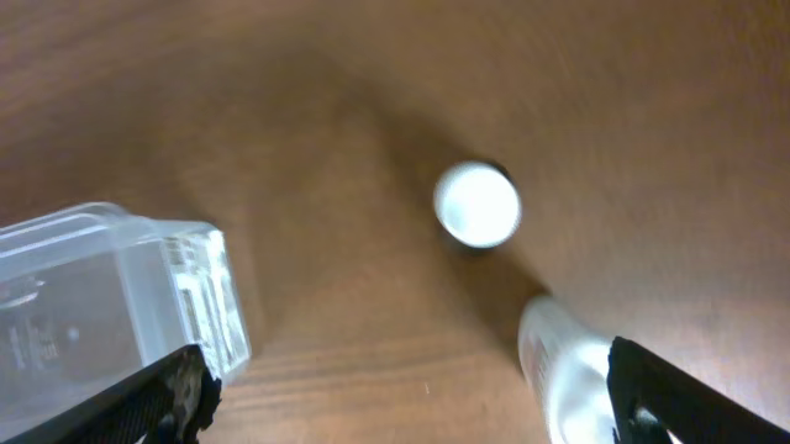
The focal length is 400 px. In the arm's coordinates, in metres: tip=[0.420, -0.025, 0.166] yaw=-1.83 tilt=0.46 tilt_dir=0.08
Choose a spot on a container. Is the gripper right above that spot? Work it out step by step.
Container: at (108, 276)
Going straight down, the gripper lands at: (436, 274)
Offset right in the picture: about -0.257 m
Offset up in the picture: about -0.009 m
Picture right, in the arm's axes = (cos(yaw), sin(yaw)) = (cos(-1.83), sin(-1.83)) = (-0.256, -0.967)
Picture up, in the arm's axes = (-sin(yaw), cos(yaw)) = (0.967, -0.256)
Move = offset right * picture right + offset up * picture up = -0.257 * (-0.256, -0.967) + (-0.009) * (0.967, -0.256) = (0.057, 0.251) m
New position = tip + move = (0.420, -0.025) + (0.057, 0.251) = (0.477, 0.226) m
Length of the move = sqrt(0.057^2 + 0.251^2) = 0.257 m
Lined up (within 0.02 m)? 0.257 >= 0.02, so no
